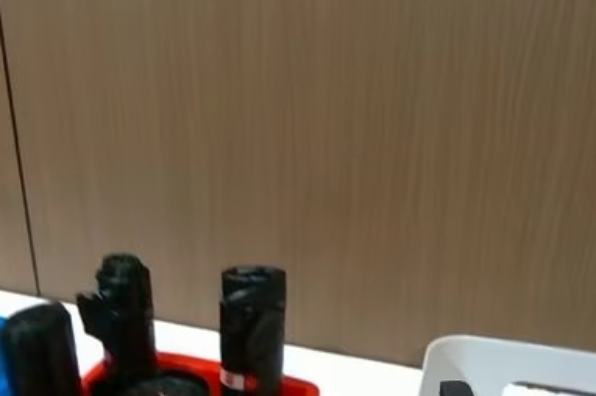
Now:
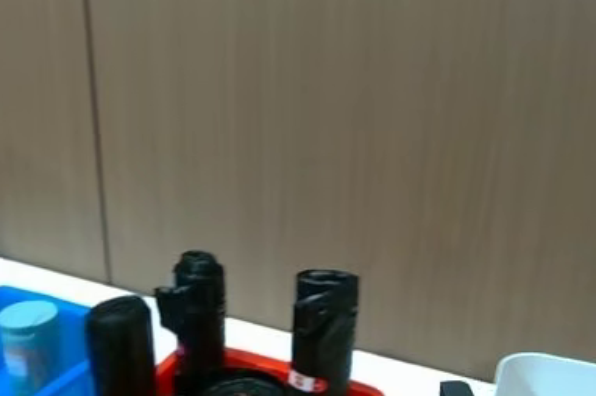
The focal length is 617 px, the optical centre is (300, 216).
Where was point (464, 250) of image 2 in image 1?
[392, 240]
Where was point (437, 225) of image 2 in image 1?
[365, 216]
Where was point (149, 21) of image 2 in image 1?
[64, 20]
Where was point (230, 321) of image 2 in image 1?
[158, 324]
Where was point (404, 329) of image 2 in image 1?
[339, 322]
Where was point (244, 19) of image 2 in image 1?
[162, 17]
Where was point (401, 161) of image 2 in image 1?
[327, 154]
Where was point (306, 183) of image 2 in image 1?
[234, 180]
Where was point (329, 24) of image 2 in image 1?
[249, 19]
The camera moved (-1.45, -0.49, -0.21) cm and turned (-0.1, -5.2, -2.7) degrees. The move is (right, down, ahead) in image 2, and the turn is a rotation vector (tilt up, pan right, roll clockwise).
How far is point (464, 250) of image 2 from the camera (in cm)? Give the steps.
Match in image 1: (392, 240)
Lens distortion: small
Corrected for the turn = (392, 240) rotated by (0.1, 5.2, 2.7) degrees = (449, 245)
Parallax in x = 449 - 464 = -15 px
Pixels from centre = 449 - 300 = 149 px
Depth = (focal length * move right - pixels from centre * move ahead) / parallax = (617 * (-1.45) - 149 * (-0.21)) / (-15) = (-894.65 - (-31.29)) / (-15) = -863.36 / (-15) = 57.6 cm
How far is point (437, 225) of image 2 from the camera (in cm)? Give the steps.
Match in image 1: (365, 216)
Lens distortion: small
Corrected for the turn = (365, 216) rotated by (0.1, 5.2, 2.7) degrees = (422, 219)
Parallax in x = 422 - 437 = -15 px
Pixels from centre = 422 - 300 = 122 px
Depth = (focal length * move right - pixels from centre * move ahead) / parallax = (617 * (-1.45) - 122 * (-0.21)) / (-15) = (-894.65 - (-25.62)) / (-15) = -869.03 / (-15) = 57.9 cm
